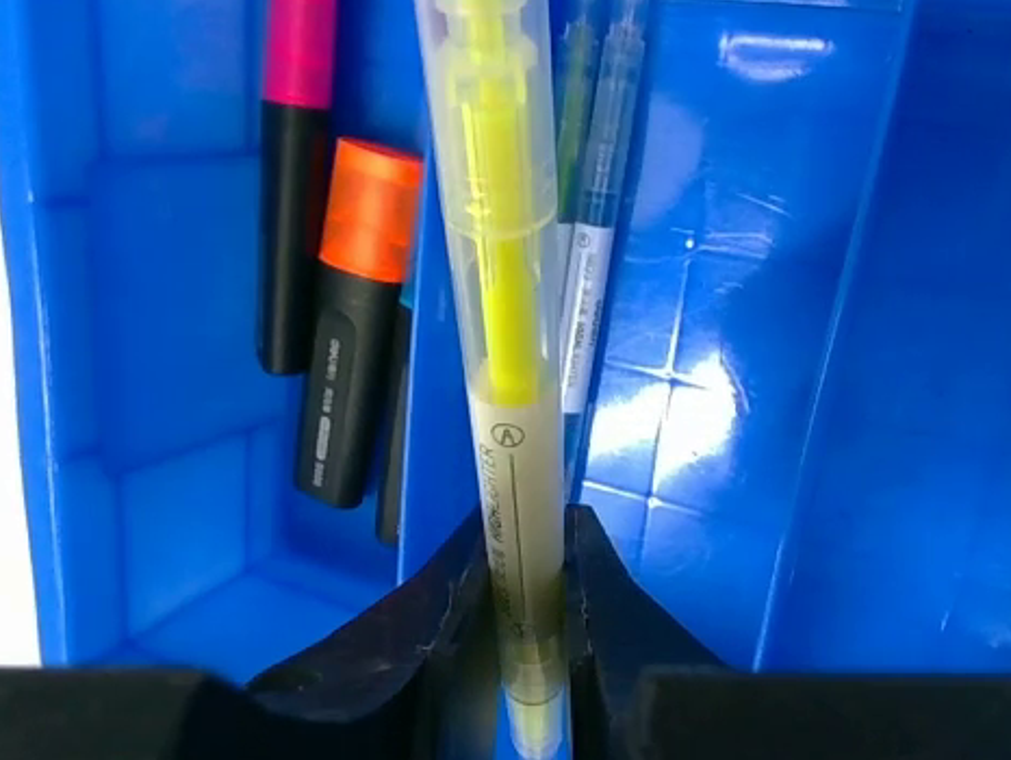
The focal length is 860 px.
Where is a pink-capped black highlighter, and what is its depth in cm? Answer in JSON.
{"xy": [300, 40], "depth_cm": 20.8}
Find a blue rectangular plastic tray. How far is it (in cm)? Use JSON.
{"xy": [918, 415], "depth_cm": 19.9}
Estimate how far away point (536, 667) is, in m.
0.126
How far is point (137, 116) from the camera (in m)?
0.194
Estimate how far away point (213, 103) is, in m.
0.213
